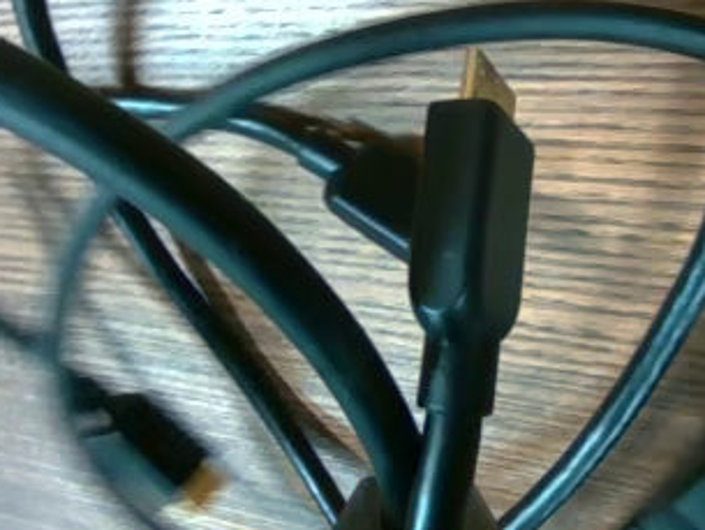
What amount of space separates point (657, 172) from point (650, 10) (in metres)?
0.025

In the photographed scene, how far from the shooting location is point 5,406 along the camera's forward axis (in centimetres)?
21.7

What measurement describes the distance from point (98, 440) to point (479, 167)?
15.7cm

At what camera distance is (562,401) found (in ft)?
0.458

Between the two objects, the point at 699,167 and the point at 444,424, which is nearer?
the point at 444,424

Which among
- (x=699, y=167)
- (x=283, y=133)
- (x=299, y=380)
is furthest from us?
(x=299, y=380)

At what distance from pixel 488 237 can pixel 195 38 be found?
89 millimetres

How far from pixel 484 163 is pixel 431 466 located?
30 mm

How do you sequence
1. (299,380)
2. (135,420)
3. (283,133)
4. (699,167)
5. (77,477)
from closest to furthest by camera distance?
(699,167) < (283,133) < (299,380) < (135,420) < (77,477)

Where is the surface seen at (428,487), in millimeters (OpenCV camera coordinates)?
(7, 21, 70)

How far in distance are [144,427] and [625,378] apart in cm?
11.9

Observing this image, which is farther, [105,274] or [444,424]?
[105,274]

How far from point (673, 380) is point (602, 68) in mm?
56

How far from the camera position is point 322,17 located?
12.9cm

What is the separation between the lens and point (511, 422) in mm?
147

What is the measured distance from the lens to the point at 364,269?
0.147 metres

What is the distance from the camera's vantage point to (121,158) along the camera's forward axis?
6.2 centimetres

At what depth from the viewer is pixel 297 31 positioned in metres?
0.132

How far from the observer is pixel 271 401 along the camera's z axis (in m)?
0.169

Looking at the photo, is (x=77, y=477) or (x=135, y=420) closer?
(x=135, y=420)

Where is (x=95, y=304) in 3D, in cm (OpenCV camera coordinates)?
(-6.0, 0.9, 18.4)

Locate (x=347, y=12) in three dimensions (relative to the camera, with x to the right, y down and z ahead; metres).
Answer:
(0.000, -0.043, 0.126)

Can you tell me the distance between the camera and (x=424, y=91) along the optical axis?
126 millimetres
